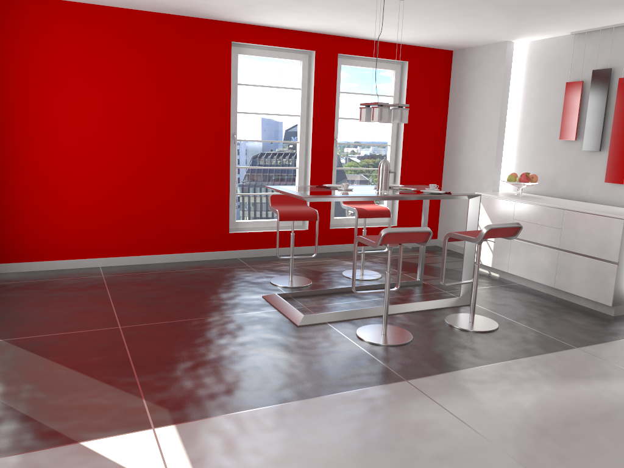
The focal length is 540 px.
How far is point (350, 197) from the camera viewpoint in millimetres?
4128

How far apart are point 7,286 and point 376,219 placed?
4314 mm

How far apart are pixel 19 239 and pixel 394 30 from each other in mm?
4434

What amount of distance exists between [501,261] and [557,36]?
251 cm

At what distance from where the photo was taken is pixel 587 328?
4.36m

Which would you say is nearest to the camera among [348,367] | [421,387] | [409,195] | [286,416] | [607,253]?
[286,416]

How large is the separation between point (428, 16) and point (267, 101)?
204 cm

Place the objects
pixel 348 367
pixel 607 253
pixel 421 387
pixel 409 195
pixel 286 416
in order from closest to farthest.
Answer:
pixel 286 416, pixel 421 387, pixel 348 367, pixel 409 195, pixel 607 253

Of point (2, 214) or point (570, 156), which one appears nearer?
point (2, 214)

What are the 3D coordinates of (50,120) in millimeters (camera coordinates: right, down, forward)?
(-2532, -1093, 5227)

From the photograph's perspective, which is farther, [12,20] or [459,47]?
[459,47]

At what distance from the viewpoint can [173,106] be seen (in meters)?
5.69

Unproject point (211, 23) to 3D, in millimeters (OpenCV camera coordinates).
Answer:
(-1064, -2221, 5702)

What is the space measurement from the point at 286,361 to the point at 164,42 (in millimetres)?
3710

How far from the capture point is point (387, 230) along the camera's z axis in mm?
3606

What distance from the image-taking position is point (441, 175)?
7.35 metres

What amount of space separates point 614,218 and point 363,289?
2263 millimetres

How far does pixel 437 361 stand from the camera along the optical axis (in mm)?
3596

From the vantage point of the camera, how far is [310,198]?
4012 mm

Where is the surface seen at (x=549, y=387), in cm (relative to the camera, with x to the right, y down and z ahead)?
(145, 93, 329)

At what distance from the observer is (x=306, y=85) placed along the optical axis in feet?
21.0

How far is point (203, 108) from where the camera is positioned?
5824mm

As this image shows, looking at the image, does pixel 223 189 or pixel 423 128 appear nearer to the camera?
pixel 223 189
